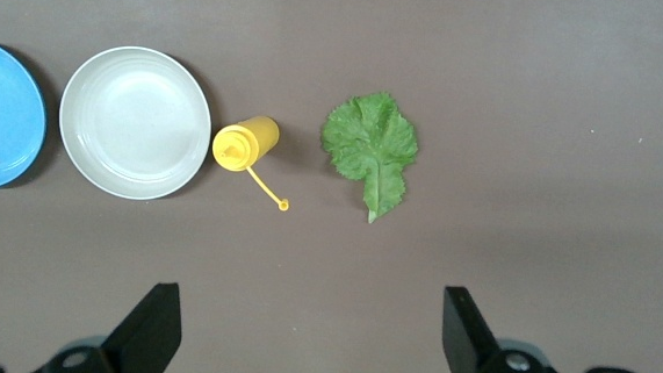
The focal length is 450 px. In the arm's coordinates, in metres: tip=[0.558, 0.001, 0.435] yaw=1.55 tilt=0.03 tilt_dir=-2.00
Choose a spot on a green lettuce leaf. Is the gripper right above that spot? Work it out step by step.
Green lettuce leaf: pixel (372, 142)
Where the gripper would land: (344, 146)
Error right in the image ≈ 0.035 m
Error up in the image ≈ 0.005 m
Image right, in the arm's axes = (cos(yaw), sin(yaw)) = (cos(1.55), sin(1.55)) = (0.021, 1.000)
Image up, in the arm's axes = (-sin(yaw), cos(yaw)) = (-1.000, 0.021)
Move = error right × image right + error up × image up = 0.035 × (0.021, 1.000) + 0.005 × (-1.000, 0.021) = (-0.004, 0.035) m
New position = tip + move = (0.558, 0.001) + (-0.004, 0.035) = (0.554, 0.036) m
Distance to move = √((-0.004)² + 0.035²) = 0.035 m
Lined up (within 0.02 m)? 0.035 ≥ 0.02, so no
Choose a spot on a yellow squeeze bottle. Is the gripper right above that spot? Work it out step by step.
Yellow squeeze bottle: pixel (246, 142)
Where the gripper would land: (344, 146)
Error right in the image ≈ -0.093 m
Error up in the image ≈ 0.023 m
Image right, in the arm's axes = (cos(yaw), sin(yaw)) = (cos(1.55), sin(1.55)) = (0.021, 1.000)
Image up, in the arm's axes = (-sin(yaw), cos(yaw)) = (-1.000, 0.021)
Move = error right × image right + error up × image up = -0.093 × (0.021, 1.000) + 0.023 × (-1.000, 0.021) = (-0.025, -0.093) m
New position = tip + move = (0.558, 0.001) + (-0.025, -0.093) = (0.533, -0.092) m
Distance to move = √((-0.025)² + (-0.093)²) = 0.096 m
Lined up (within 0.02 m)? 0.096 ≥ 0.02, so no
